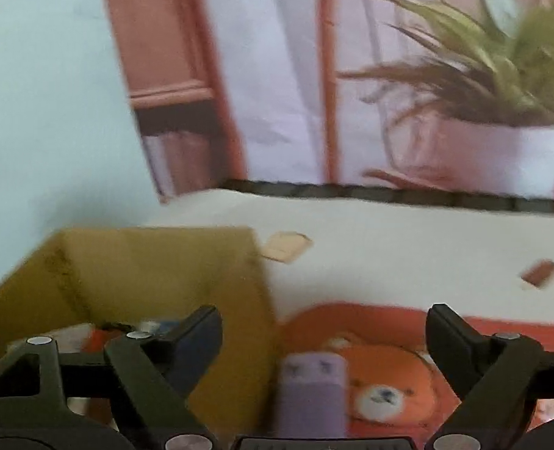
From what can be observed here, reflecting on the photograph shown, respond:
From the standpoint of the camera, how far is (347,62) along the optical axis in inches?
17.78

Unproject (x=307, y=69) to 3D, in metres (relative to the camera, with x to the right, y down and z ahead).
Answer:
(0.031, -0.170, 0.480)

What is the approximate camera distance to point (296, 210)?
477mm

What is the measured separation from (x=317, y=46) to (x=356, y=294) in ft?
0.888

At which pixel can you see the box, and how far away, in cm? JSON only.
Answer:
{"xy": [130, 267], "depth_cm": 29.2}

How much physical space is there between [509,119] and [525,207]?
8.8 cm

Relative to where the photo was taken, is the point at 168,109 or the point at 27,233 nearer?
the point at 168,109

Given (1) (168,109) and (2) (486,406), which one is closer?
(2) (486,406)

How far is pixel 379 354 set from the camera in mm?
283

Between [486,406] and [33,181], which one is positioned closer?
[486,406]

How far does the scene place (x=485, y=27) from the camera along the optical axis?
35.9 centimetres

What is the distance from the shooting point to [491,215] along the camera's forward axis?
0.393m

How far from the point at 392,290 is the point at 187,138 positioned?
38.9 cm

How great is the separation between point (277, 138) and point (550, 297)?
14.36 inches

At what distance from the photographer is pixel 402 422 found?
0.232m

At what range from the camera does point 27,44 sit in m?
0.905

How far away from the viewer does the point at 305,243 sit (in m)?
0.418

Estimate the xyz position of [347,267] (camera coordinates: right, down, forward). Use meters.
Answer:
(0.058, 0.036, 0.374)
